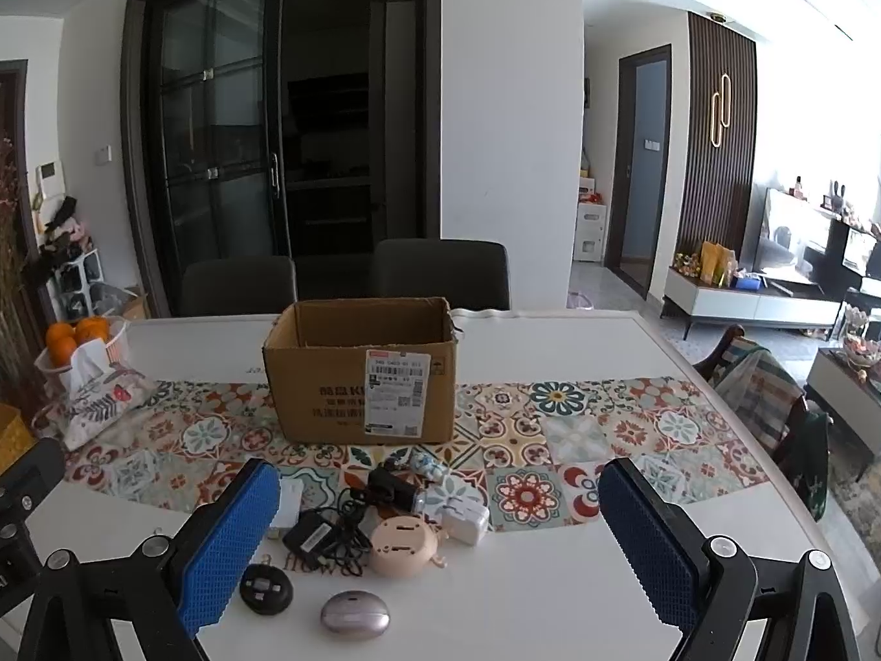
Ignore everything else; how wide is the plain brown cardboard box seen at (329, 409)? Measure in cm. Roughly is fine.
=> The true width of the plain brown cardboard box seen at (329, 409) is 24 centimetres.
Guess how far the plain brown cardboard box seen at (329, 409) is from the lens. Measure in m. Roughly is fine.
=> The distance from the camera to the plain brown cardboard box seen at (329, 409) is 0.49 metres.
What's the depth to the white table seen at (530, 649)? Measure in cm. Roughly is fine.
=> The camera sees the white table seen at (530, 649) at a depth of 28 centimetres.
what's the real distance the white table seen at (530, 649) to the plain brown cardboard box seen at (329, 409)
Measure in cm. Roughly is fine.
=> The distance separating the white table seen at (530, 649) and the plain brown cardboard box seen at (329, 409) is roughly 36 centimetres.
